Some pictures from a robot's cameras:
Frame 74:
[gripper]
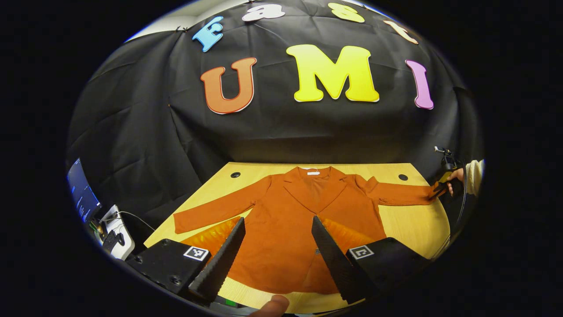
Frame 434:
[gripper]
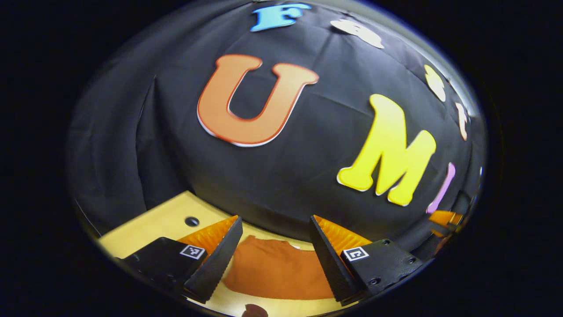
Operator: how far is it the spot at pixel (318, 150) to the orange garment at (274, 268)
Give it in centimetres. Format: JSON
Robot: {"value_cm": 43.5}
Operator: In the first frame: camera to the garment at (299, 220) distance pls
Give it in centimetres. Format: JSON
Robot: {"value_cm": 37.5}
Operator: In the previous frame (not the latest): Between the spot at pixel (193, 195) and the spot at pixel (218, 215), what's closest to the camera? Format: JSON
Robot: {"value": "spot at pixel (218, 215)"}
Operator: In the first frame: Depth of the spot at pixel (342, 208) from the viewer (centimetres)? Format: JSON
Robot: {"value_cm": 36.8}
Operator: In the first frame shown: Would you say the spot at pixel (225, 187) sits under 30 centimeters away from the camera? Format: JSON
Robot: {"value": false}
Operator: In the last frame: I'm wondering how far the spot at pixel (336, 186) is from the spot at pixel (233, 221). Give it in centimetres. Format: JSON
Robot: {"value_cm": 27.7}
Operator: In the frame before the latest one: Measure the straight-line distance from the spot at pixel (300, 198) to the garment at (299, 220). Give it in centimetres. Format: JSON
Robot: {"value_cm": 10.8}
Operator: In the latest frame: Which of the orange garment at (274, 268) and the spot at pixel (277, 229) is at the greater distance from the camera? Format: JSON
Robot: {"value": "spot at pixel (277, 229)"}
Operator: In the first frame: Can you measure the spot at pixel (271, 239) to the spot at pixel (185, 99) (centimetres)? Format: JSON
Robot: {"value_cm": 83.1}
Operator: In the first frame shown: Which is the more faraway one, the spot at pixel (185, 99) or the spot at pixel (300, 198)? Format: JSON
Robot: {"value": "spot at pixel (185, 99)"}
